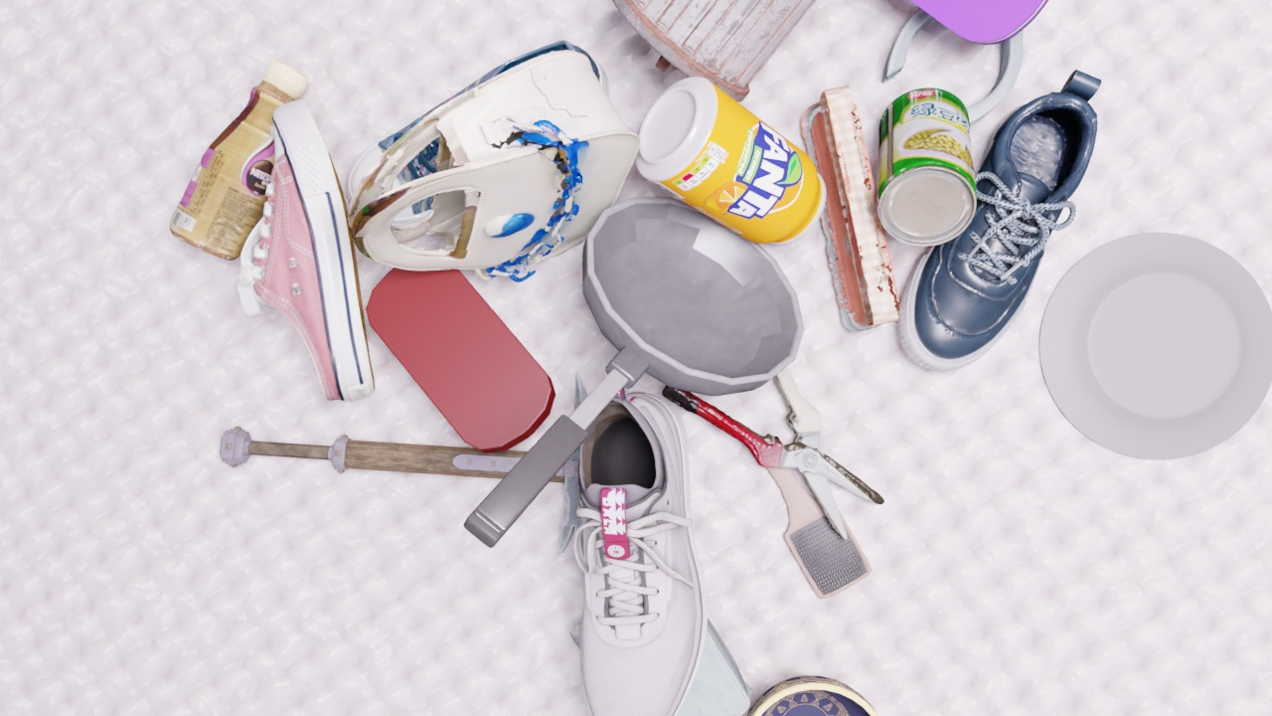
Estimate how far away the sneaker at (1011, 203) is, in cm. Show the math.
Edge pixels: (1096, 77), (922, 366)
Real size across the view ≈ 25.4 cm
Size in pixels = √((1096 - 922)² + (366 - 77)²) = 337 px
Focal length ≈ 910 px
Distance = focal length × real size / size in pixels = 910 × 25.4 / 337 = 68.6 cm
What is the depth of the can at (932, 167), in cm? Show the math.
Edge pixels: (927, 88), (926, 246)
Real size across the view ≈ 11.6 cm
Size in pixels = √((927 - 926)² + (246 - 88)²) = 158 px
Distance = focal length × real size / size in pixels = 910 × 11.6 / 158 = 66.8 cm
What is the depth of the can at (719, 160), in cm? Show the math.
Edge pixels: (648, 110), (812, 222)
Real size across the view ≈ 14.7 cm
Size in pixels = √((812 - 648)² + (222 - 110)²) = 199 px
Distance = focal length × real size / size in pixels = 910 × 14.7 / 199 = 67.2 cm
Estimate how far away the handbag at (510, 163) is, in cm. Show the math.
Edge pixels: (364, 255), (608, 93)
Real size across the view ≈ 20.8 cm
Size in pixels = √((608 - 364)² + (255 - 93)²) = 293 px
Distance = focal length × real size / size in pixels = 910 × 20.8 / 293 = 64.6 cm
